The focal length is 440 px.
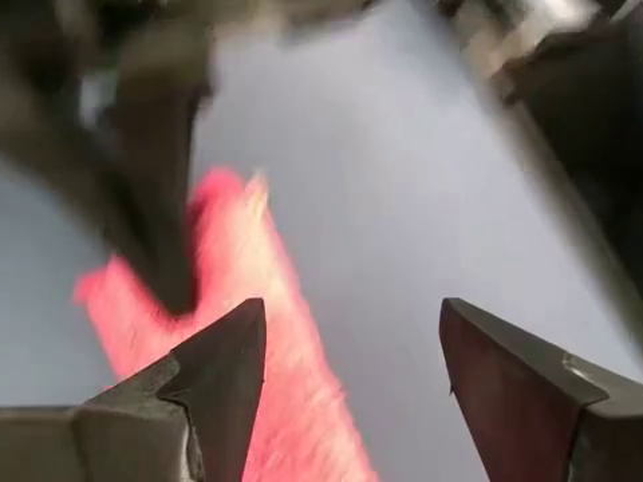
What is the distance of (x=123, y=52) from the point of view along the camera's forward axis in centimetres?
11.3

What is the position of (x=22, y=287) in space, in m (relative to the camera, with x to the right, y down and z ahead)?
(-0.108, 0.017, 0.153)

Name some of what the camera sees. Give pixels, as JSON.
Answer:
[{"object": "towel", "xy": [248, 289]}]

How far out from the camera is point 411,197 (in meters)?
0.232

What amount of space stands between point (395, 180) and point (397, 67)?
0.086 metres

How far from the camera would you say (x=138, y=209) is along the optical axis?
0.431 feet

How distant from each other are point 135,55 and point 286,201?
0.338ft

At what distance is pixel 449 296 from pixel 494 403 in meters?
0.134

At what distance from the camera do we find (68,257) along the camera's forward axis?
163mm

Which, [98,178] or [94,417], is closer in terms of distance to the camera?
[94,417]

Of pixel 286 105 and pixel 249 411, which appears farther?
pixel 286 105

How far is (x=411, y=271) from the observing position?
21.1 cm

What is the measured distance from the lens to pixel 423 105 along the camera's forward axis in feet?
0.873

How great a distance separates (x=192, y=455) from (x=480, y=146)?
9.84 inches

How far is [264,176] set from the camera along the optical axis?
0.208 metres

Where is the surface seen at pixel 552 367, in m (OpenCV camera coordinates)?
(0.037, 0.020, 0.069)

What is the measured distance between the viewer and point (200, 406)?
62 mm

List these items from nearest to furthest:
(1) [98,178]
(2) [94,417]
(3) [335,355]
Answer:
(2) [94,417], (1) [98,178], (3) [335,355]
